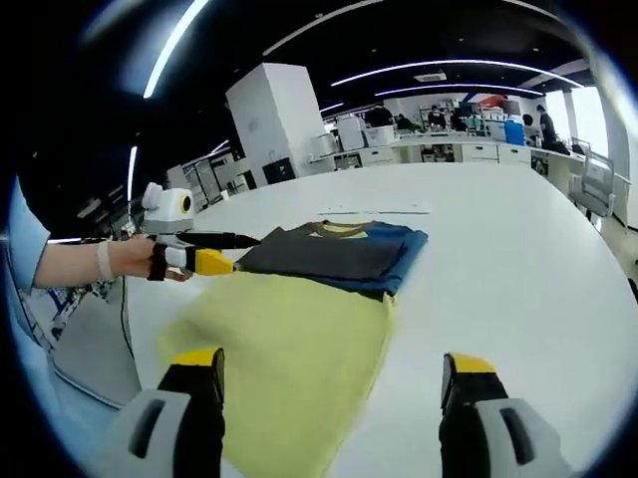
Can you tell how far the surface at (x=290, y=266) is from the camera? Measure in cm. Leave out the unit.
34.9
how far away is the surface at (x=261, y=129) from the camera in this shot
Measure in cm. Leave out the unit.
252.0
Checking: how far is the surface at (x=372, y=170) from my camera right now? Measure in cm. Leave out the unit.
91.0
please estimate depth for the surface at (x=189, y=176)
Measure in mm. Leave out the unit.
4909
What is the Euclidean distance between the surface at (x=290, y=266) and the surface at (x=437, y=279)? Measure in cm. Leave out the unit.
22.9
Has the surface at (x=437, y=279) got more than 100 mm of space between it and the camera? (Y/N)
Y
